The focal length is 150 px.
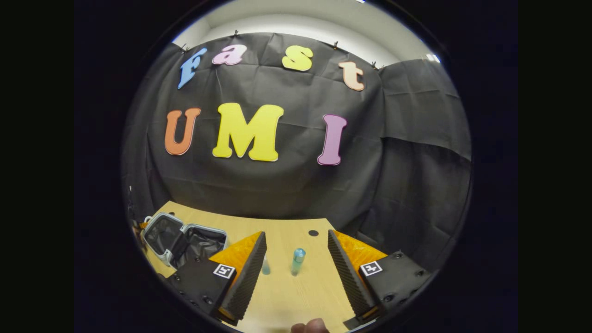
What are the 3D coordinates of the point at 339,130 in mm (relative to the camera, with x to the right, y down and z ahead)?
(231, -241, 762)

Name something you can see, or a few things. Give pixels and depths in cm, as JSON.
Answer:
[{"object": "standing bottle", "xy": [297, 261], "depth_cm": 35.9}]

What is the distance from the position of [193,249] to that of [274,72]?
40.73 inches

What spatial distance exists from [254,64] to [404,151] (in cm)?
112.6

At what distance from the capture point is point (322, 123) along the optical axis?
730 mm

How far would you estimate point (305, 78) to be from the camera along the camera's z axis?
0.686m

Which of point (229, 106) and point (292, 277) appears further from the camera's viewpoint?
point (229, 106)

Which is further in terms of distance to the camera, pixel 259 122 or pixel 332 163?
pixel 332 163

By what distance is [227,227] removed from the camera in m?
0.619

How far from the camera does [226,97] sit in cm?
60.2

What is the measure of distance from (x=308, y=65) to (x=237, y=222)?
1.110 meters

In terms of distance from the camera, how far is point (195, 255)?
1.128 feet

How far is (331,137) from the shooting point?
753 millimetres

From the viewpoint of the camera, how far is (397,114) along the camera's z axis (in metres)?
0.806

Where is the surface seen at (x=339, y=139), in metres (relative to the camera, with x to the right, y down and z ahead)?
(0.231, -0.186, 0.772)

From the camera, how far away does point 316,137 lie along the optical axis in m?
0.726

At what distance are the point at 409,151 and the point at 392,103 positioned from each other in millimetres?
439

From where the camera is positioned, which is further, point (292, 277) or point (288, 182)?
point (288, 182)
